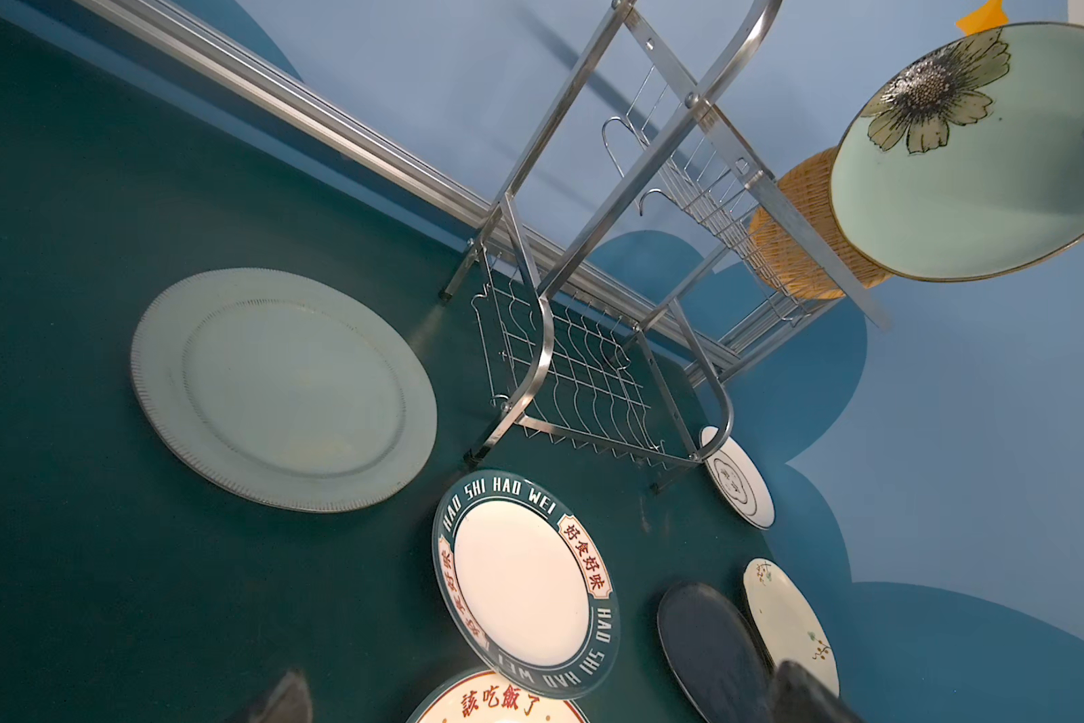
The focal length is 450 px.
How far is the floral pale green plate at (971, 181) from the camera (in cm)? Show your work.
Physical size ≈ 17.9 cm
Edge pixels: (945, 45), (1053, 253)
Size in pixels = √((1053 − 945)² + (253 − 45)²) = 234 px
Depth = focal length × physical size ÷ size in pixels = 450 × 17.9 ÷ 234 = 34.4 cm
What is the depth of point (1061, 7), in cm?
59.3
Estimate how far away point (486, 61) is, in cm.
49.4
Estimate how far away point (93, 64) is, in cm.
41.6
